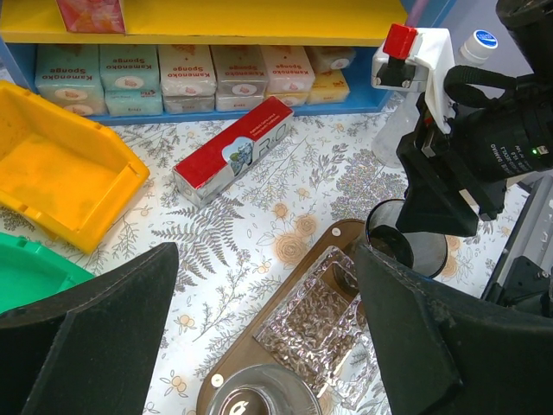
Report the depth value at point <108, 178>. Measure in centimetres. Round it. I'd say 42 centimetres.
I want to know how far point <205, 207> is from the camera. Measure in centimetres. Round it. 44 centimetres or so.
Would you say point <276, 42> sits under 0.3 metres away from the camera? No.
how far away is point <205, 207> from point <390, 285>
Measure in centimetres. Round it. About 35 centimetres apart.
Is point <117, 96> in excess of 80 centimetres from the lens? No.
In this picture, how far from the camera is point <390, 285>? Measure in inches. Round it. Around 4 inches.
